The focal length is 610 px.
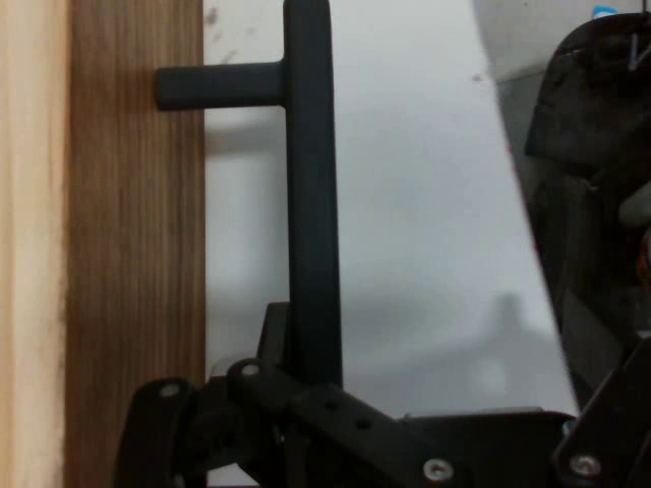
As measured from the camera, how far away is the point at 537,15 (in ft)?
2.600

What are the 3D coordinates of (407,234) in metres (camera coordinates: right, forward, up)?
(0.032, 0.240, 0.003)

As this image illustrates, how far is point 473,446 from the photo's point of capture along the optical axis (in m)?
0.108

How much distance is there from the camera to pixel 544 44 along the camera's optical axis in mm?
788

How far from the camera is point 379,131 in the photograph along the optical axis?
0.247 meters

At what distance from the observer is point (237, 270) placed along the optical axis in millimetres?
245

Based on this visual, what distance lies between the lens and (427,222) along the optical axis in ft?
0.788

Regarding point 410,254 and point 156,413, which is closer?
point 156,413

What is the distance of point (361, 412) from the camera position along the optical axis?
11.1cm

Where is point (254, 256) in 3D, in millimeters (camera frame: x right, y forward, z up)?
(-28, 244, -5)

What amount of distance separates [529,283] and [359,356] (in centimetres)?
7.0

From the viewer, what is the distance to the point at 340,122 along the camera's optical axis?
0.250 metres

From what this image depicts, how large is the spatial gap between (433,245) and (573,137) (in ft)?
1.463

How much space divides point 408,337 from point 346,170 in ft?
0.231

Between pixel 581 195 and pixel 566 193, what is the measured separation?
0.019m

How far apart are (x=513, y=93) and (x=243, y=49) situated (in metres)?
0.597

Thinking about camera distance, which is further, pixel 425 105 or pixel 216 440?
pixel 425 105

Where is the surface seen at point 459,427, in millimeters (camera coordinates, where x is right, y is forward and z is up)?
(24, 114, -34)

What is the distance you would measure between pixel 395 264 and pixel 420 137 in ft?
0.170

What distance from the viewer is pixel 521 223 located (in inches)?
9.33

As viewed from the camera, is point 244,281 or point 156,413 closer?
point 156,413
